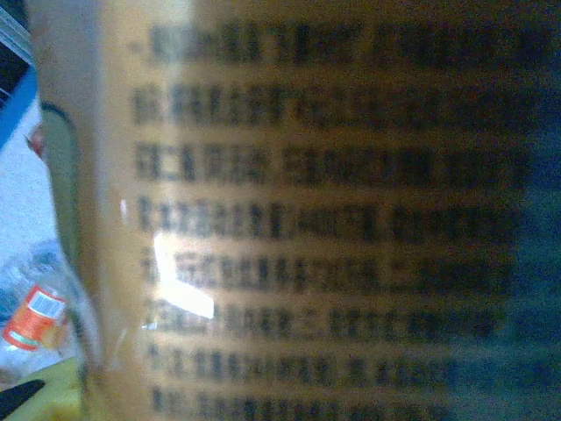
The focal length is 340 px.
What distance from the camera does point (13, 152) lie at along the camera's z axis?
63.7 cm

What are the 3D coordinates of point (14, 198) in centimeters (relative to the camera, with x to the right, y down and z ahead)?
(-47.0, -2.7, 59.6)

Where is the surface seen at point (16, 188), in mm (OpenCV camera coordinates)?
(-473, -46, 604)

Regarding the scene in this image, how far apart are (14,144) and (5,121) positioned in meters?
0.107

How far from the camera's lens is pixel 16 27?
658mm

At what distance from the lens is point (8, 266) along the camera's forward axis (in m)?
0.546

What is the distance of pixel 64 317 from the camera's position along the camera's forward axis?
461 millimetres

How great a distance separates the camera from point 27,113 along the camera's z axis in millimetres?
665

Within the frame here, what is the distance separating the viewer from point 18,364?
456mm

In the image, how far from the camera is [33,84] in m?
0.741

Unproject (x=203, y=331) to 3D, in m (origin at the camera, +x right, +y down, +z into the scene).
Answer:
(-0.011, 0.017, 0.050)

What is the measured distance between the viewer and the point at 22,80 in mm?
719

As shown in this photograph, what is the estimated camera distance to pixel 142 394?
0.051 metres
